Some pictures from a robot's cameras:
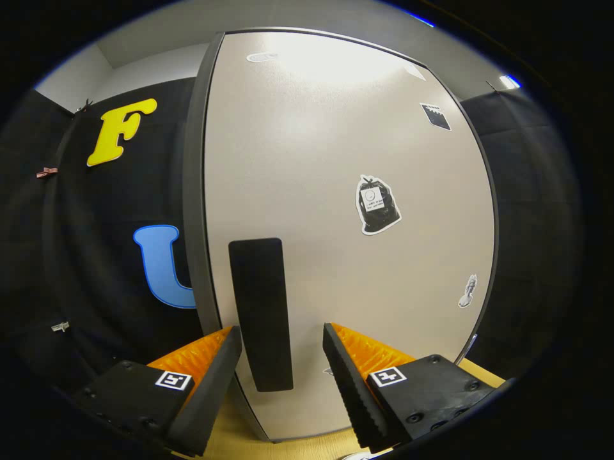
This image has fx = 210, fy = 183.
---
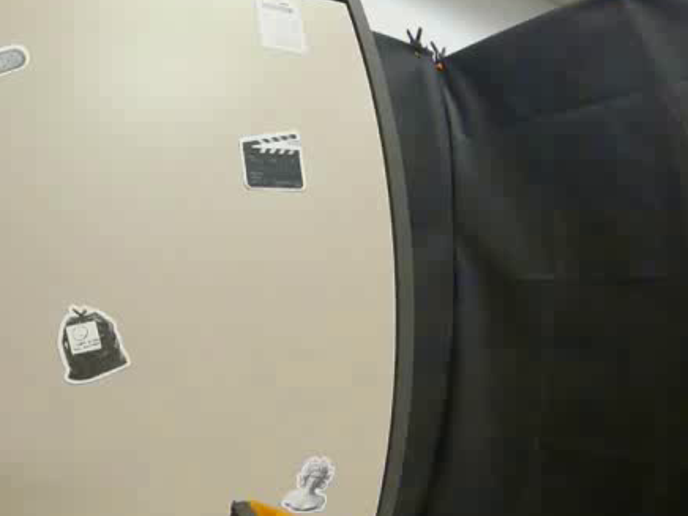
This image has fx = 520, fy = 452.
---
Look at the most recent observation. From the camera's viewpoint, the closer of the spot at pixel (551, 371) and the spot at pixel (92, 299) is the spot at pixel (92, 299).
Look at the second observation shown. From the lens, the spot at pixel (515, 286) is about 41 in away.
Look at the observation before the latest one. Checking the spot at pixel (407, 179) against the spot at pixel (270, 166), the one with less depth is the spot at pixel (270, 166).
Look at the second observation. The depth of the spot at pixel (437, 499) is 42 in.
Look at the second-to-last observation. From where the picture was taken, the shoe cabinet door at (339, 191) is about 7 in away.
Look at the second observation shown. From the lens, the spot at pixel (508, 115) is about 43 in away.
